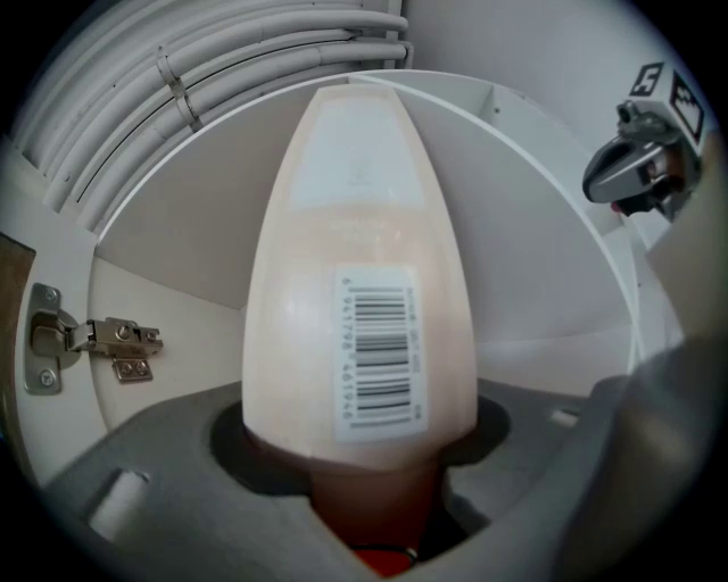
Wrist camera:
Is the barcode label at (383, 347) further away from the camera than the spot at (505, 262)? No.
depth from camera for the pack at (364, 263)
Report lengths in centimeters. Roughly 7.8 cm.
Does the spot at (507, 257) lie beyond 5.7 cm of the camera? Yes.
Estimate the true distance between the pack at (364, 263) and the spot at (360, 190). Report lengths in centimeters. Roughly 4.6 cm.
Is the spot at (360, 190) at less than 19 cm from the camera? Yes.
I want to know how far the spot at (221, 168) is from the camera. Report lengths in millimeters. Roughly 94 mm.
